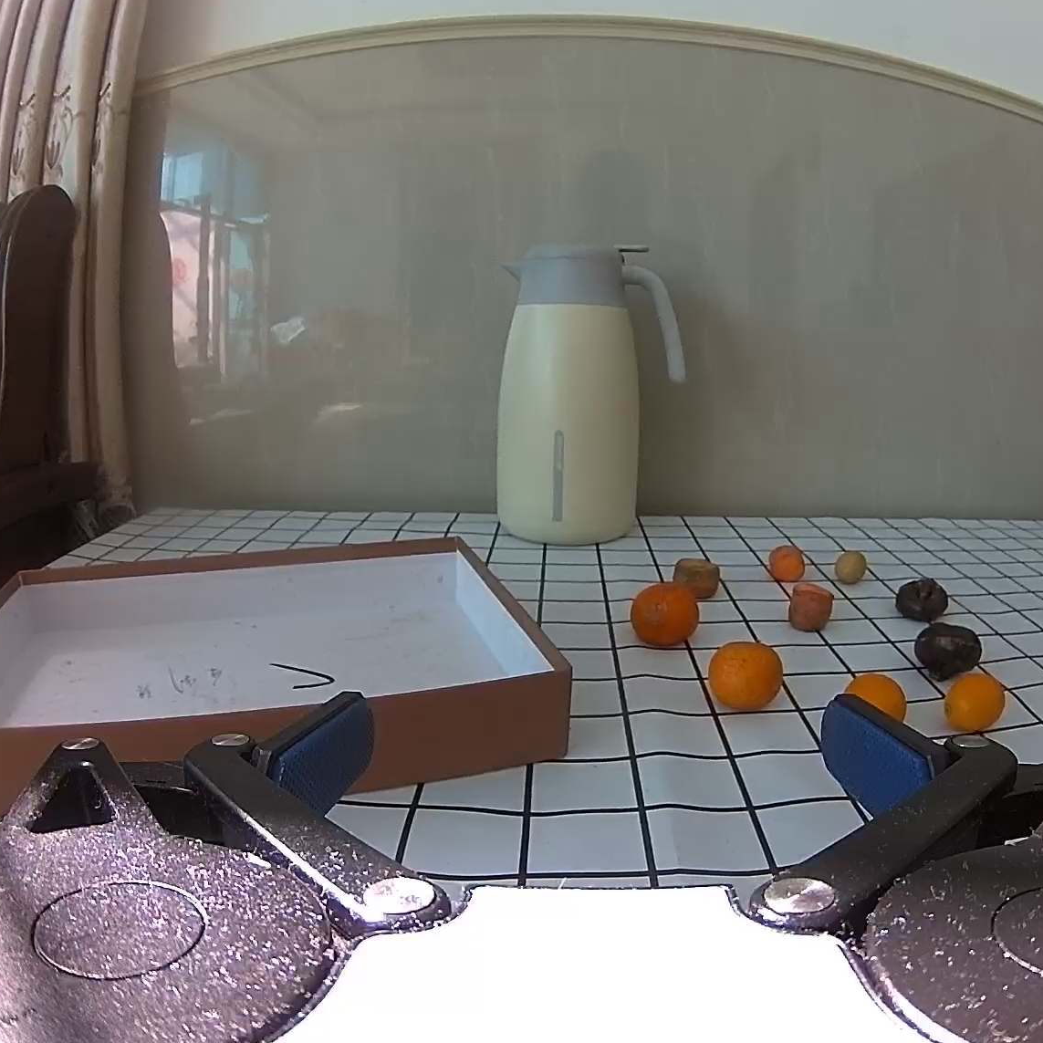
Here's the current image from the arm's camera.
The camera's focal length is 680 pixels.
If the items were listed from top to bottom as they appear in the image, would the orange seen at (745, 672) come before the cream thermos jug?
no
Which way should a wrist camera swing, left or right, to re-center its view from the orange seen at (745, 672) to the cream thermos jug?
left
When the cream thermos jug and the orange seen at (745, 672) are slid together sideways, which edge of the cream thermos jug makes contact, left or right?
right
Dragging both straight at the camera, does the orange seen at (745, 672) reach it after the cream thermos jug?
no
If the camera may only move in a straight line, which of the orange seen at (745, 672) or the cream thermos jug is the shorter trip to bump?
the orange
